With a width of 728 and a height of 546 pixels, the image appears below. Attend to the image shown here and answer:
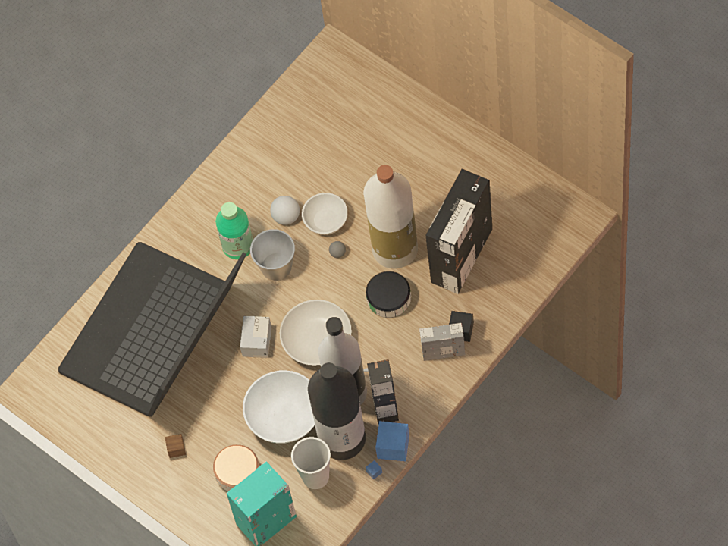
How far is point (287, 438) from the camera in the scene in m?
5.073

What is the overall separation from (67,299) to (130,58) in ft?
2.117

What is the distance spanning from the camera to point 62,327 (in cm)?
522.4

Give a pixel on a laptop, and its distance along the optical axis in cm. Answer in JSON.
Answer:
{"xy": [145, 327], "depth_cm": 519.7}

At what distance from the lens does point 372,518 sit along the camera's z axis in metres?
5.966

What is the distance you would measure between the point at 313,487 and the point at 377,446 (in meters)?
0.142

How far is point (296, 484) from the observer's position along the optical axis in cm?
504.9

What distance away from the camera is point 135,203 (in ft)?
20.827

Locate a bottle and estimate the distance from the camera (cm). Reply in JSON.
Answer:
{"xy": [337, 411], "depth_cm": 486.0}

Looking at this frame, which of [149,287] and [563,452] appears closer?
[149,287]

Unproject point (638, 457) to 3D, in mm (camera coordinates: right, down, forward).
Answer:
(599, 404, 5985)

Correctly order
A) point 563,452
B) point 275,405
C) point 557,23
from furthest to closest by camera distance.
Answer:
point 563,452 → point 275,405 → point 557,23

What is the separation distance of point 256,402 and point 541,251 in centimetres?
61.9

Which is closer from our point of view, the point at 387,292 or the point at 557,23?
the point at 557,23

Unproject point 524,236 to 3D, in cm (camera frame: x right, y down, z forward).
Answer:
(30.7, -7.0, 524.0)

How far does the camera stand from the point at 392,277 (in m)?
5.181

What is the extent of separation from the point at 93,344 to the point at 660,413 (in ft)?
4.743

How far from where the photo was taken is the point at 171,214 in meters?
5.314

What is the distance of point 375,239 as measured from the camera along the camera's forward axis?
5.142 meters
